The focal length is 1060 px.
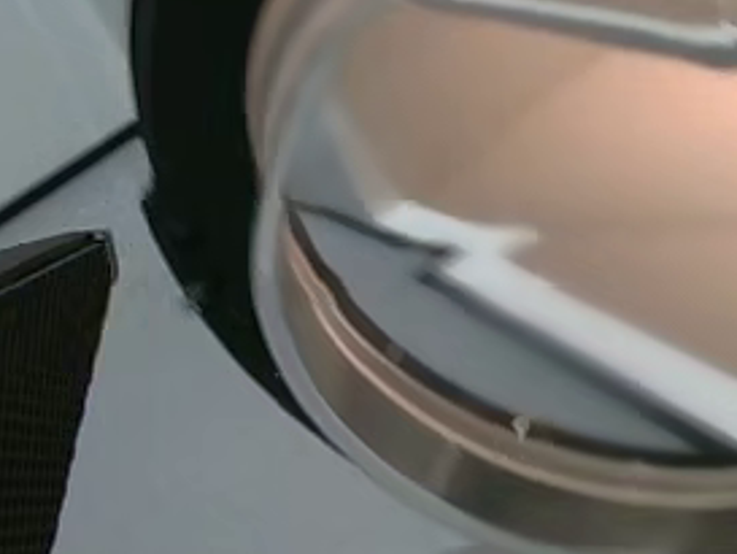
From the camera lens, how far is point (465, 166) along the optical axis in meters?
0.356

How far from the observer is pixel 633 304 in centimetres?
37.4

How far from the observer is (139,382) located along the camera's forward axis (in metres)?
1.249

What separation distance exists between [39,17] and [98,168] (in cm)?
26.9

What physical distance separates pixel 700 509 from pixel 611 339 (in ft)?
0.248

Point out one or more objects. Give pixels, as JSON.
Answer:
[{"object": "glass porthole door", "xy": [668, 160]}]

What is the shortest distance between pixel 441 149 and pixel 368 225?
48mm

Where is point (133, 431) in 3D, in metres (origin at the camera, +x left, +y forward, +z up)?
(0.250, 1.183, -0.163)

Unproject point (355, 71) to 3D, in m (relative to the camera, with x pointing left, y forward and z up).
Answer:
(0.004, 0.337, 0.066)

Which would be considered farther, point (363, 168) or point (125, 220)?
point (125, 220)

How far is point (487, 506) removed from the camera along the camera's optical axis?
421 millimetres

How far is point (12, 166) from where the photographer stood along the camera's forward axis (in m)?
1.718

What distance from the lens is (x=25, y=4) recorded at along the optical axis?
1620 millimetres

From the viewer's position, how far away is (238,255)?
45.4cm

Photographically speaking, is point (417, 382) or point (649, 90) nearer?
point (649, 90)

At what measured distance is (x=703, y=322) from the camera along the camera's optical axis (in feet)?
1.204

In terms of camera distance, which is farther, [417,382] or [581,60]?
[417,382]

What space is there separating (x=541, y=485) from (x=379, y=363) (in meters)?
0.081
